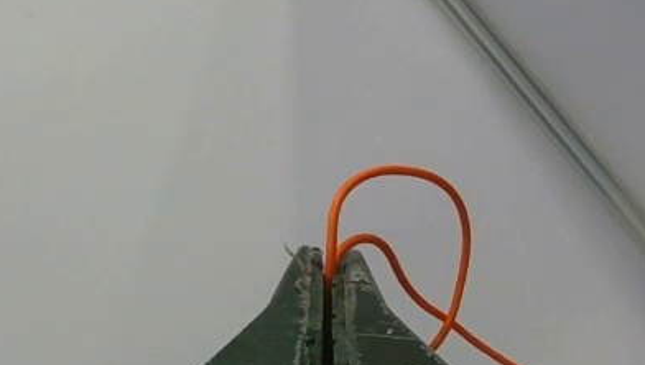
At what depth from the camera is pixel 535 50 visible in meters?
0.99

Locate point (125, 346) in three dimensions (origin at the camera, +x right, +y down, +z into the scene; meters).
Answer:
(-0.191, 0.159, 0.692)

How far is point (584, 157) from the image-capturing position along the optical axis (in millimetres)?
1041

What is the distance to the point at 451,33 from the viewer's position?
3.311 ft

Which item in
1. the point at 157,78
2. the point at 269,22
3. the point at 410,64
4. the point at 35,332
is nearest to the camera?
the point at 35,332

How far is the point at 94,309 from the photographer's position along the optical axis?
2.257 feet

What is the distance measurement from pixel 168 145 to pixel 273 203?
0.439 feet

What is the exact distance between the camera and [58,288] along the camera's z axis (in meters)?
0.68

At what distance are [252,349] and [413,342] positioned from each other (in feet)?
0.07

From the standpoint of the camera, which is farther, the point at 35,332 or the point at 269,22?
the point at 269,22

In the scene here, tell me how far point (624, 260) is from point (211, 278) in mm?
645

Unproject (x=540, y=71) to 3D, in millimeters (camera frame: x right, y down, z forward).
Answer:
(312, -159, 1013)

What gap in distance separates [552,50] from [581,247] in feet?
0.94

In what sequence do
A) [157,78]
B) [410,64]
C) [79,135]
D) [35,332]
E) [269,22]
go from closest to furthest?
1. [35,332]
2. [79,135]
3. [157,78]
4. [269,22]
5. [410,64]

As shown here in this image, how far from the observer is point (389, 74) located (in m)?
0.94

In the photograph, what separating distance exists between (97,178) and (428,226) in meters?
0.41

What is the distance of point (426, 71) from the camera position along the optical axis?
96.8cm

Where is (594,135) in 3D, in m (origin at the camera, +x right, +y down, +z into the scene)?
(0.396, -0.068, 1.028)

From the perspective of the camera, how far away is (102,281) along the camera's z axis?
698 mm

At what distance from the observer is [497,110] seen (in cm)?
101.2

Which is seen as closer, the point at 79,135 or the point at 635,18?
the point at 79,135

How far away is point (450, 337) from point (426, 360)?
0.81 m
